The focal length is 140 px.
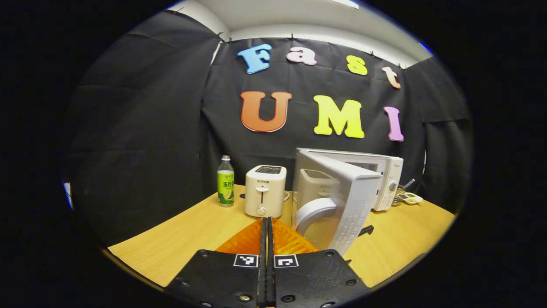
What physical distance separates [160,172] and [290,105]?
0.86m

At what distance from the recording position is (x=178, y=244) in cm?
19.3

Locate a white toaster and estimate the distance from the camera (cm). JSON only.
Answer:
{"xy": [265, 197], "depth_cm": 38.5}

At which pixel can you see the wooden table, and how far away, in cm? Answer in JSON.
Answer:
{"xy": [181, 235], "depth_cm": 22.9}

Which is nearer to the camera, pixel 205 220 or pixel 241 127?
pixel 205 220

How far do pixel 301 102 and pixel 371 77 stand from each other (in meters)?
0.71

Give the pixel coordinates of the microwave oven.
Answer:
(342, 190)

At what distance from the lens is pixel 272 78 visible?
799 millimetres

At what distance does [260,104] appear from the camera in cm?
79.9

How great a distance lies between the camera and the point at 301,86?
0.79m

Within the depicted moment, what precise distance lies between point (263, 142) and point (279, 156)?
0.13 meters

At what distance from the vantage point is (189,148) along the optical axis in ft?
2.35

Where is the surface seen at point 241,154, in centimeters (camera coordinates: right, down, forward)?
(-18.6, 0.2, 79.9)

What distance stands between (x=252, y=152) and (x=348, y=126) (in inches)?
24.48

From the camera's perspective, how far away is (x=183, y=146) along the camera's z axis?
0.68 meters

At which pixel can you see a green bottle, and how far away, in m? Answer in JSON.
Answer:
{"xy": [225, 181], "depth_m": 0.440}

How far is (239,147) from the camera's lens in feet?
2.62

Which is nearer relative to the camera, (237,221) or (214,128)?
(237,221)

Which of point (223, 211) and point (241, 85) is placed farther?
point (241, 85)

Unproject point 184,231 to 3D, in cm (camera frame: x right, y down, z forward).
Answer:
(-23.0, 22.6, 25.2)

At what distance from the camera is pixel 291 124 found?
79.1cm
